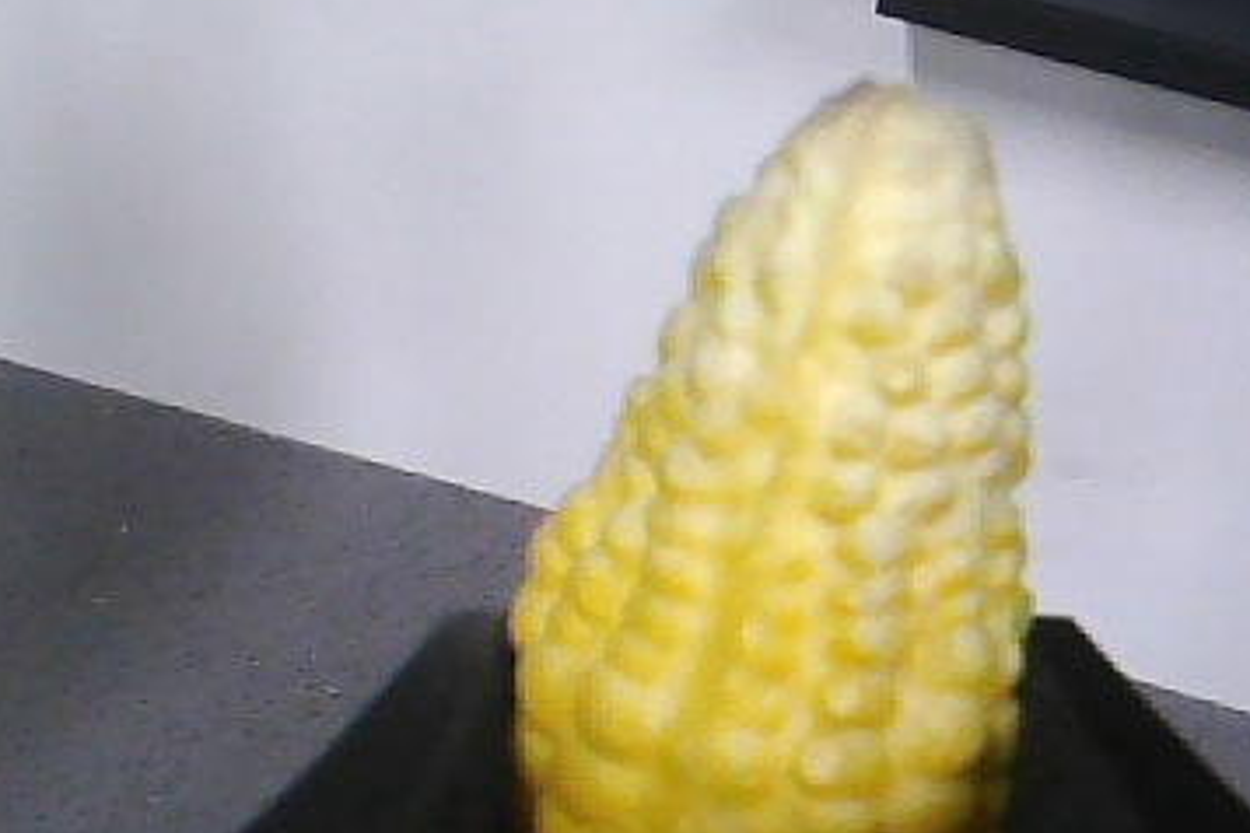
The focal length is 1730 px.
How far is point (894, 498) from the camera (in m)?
0.106
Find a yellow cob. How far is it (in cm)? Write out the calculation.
Pixel: (775, 607)
Edges: (517, 636), (1017, 659)
Span in the image = √((1017 - 517)² + (659 - 636)²) = 501 px
Physical span ≈ 3.2 cm
Depth = focal length × physical span / span in the image = 1730 × 3.2 / 501 = 11.0 cm
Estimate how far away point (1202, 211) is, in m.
0.676
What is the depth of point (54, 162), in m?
0.776
